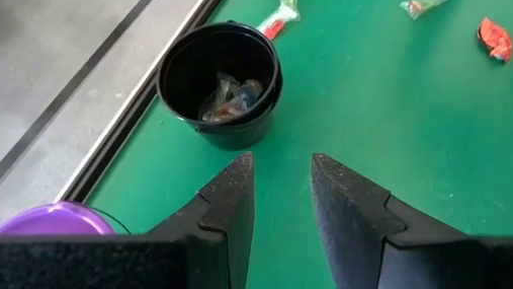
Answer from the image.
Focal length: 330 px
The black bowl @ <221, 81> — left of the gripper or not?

yes

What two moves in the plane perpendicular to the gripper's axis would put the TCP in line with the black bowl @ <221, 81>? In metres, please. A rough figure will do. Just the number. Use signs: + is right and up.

[-0.06, -0.07]

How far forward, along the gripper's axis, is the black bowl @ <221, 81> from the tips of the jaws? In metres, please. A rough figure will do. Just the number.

0.37

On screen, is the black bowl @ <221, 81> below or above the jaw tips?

above

